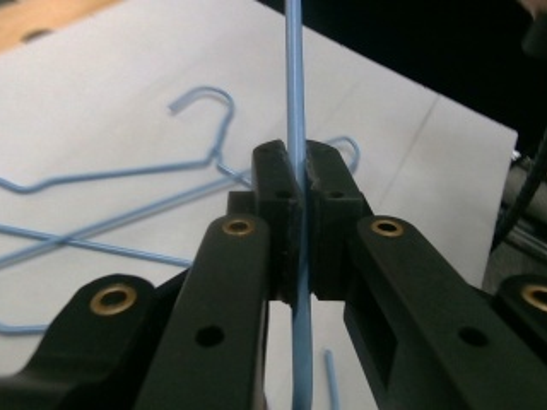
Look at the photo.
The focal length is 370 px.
**I'd like to know which is nearer the camera: point x=414, y=279 or point x=241, y=33.
1. point x=414, y=279 2. point x=241, y=33**
1.

**What's nearer the camera in this picture, point x=17, y=111 or point x=441, y=168?
1. point x=17, y=111 2. point x=441, y=168**
1.

**Relative to the camera, is point x=260, y=113 nearer than point x=70, y=183?
1. Yes 2. No**
2.

**Not the pixel distance, the real one: how far is point x=98, y=23 from point x=17, y=111?
1. 31.9 cm 2. 8.3 cm 3. 62.6 cm 4. 16.3 cm**
4.

**Estimate the distance from the camera to point x=98, y=23.
1. 42.1 cm 2. 75.1 cm**
1.

**Kindly provide the distance between point x=260, y=113 and point x=70, y=183.
1. 12.7 cm 2. 19.4 cm**
2.

